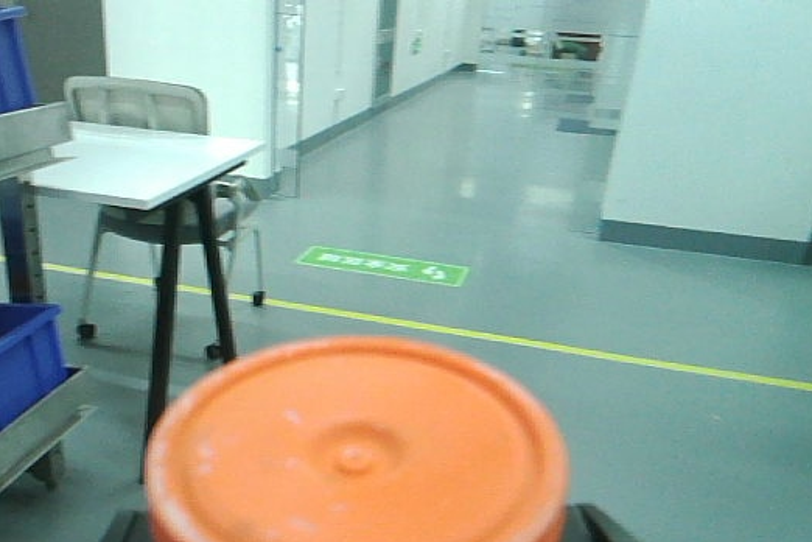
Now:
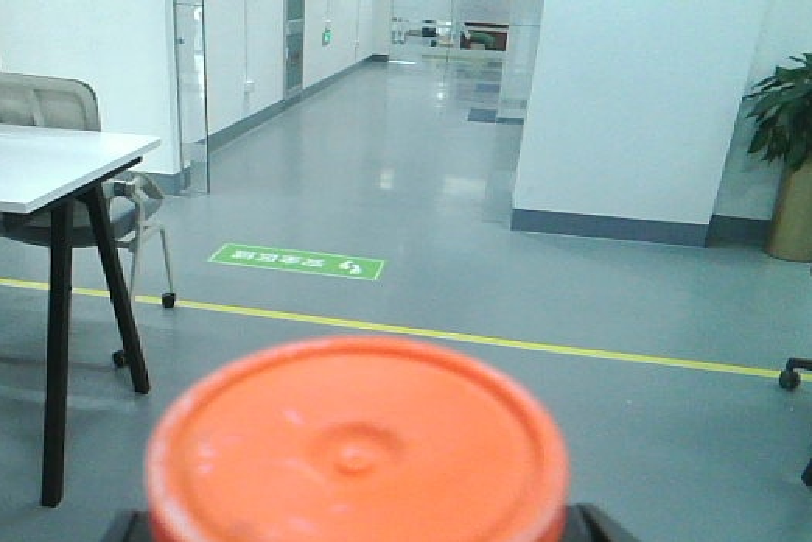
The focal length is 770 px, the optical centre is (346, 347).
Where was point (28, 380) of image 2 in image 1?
[129, 368]
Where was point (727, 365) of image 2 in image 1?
out of view
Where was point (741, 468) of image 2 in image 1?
out of view
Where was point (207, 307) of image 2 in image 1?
[293, 306]
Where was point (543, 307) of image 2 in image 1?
[629, 319]
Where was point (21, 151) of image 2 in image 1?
[136, 153]
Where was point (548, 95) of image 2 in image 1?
[642, 107]
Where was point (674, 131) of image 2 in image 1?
[773, 145]
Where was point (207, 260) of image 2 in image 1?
[295, 262]
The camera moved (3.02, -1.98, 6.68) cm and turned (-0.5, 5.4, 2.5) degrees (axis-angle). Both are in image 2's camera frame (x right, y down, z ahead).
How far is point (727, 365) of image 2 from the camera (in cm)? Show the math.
Same point in image 1: out of view, so can't triangulate
Estimated depth ≈ 248.1 cm
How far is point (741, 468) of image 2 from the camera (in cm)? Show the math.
Same point in image 1: out of view, so can't triangulate
Estimated depth ≈ 196.5 cm
